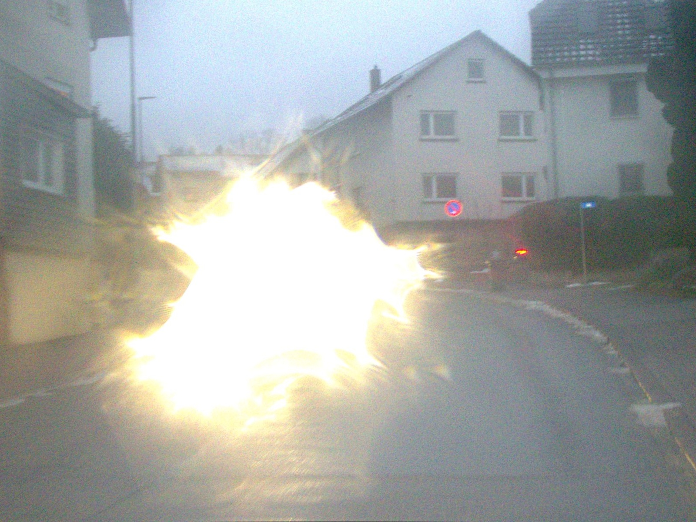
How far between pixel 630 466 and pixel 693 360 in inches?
297

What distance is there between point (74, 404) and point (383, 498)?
264 inches

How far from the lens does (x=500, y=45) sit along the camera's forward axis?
236 ft

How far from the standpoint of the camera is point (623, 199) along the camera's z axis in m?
42.0

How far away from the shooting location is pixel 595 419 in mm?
12475

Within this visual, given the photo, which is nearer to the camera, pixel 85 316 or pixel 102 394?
pixel 102 394

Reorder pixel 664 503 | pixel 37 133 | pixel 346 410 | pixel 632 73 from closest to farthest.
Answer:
pixel 664 503
pixel 346 410
pixel 37 133
pixel 632 73

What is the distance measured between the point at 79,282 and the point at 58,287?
44.6 inches

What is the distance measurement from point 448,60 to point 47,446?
61.0 meters

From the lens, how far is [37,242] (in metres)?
24.2

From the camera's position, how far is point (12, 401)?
49.8 feet

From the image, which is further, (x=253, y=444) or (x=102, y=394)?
(x=102, y=394)

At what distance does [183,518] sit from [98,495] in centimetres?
126

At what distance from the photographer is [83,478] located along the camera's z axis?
9978mm

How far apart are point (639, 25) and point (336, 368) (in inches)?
1256

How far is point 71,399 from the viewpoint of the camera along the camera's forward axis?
51.9 feet

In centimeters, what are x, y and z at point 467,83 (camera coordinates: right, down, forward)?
(571, -843, 7128)

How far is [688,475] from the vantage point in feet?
31.3

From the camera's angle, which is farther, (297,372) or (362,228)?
(362,228)

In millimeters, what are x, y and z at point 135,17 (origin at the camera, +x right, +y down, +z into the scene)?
(-5467, -6228, 38199)

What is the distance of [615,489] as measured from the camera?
902cm

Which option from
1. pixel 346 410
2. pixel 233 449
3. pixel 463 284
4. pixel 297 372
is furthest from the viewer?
pixel 463 284

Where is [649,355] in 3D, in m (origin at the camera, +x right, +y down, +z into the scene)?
(3.69, 1.15, 18.35)
